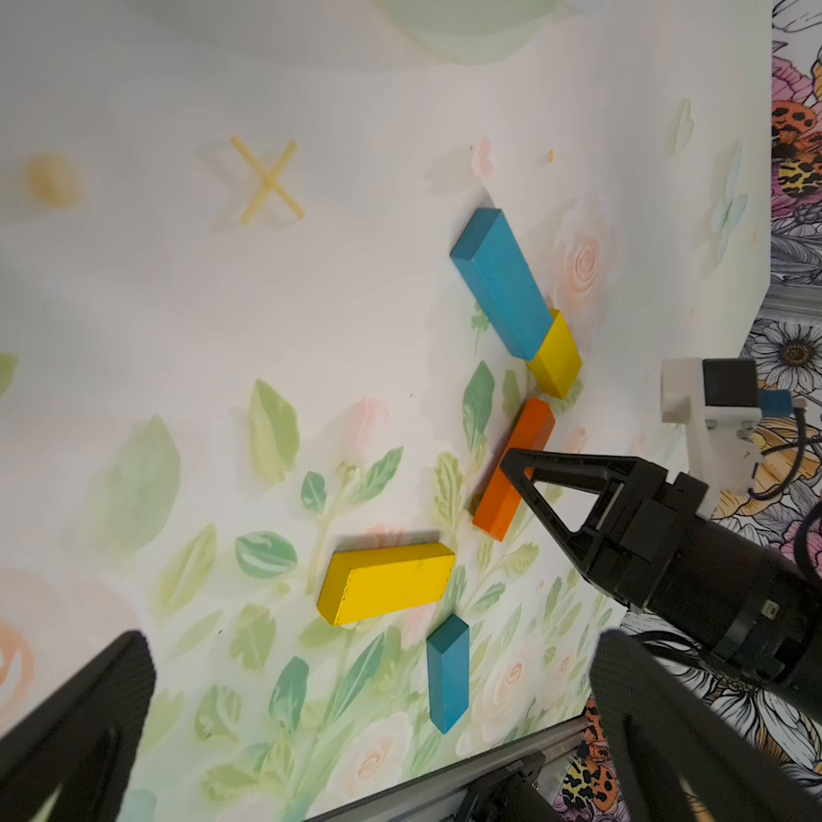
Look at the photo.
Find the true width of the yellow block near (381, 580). That'd be about 0.035 m.
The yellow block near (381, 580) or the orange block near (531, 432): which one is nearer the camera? The yellow block is closest.
